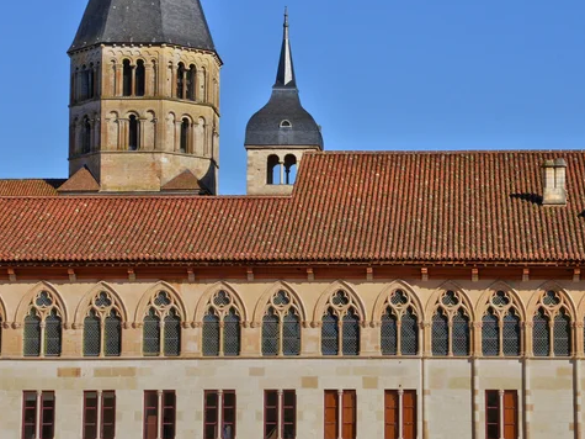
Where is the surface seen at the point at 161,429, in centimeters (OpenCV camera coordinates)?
(-403, 648, 5903)

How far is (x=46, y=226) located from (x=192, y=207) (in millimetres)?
4821

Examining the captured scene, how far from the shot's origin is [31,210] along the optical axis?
62830 millimetres

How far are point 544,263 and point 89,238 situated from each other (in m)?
14.3

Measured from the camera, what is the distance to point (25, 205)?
63.2 metres

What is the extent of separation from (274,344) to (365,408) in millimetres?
3437

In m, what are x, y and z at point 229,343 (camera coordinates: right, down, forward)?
(-1.95, 3.84, 59.21)

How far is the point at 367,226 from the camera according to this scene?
60.3m

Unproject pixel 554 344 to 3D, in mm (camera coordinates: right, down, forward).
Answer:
(8053, 3838, 58489)

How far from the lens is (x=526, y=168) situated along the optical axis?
63.9 metres

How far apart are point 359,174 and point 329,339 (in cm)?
751

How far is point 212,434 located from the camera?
58979 mm

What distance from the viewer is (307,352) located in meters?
58.9

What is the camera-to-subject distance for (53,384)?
59.3m

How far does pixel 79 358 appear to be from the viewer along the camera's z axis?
5925 centimetres

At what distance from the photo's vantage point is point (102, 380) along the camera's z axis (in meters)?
59.2

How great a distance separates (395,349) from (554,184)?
785 cm

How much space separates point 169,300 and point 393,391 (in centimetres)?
750
